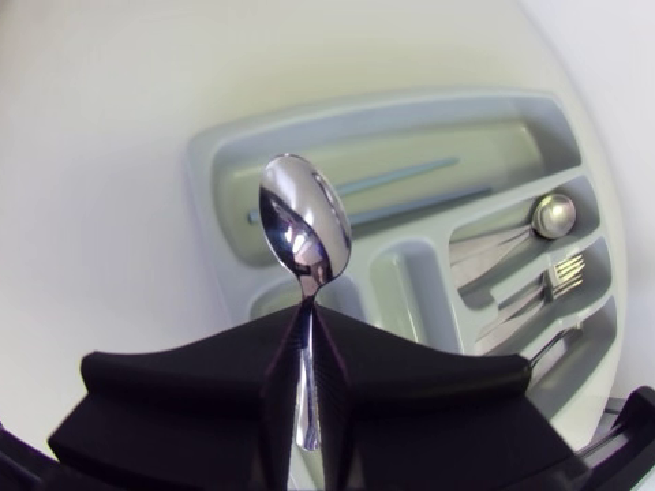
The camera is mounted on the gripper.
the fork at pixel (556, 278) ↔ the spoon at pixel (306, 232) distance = 279 millimetres
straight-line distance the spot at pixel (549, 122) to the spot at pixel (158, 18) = 398 millimetres
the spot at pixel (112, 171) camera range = 166 millimetres
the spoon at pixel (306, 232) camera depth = 109 millimetres
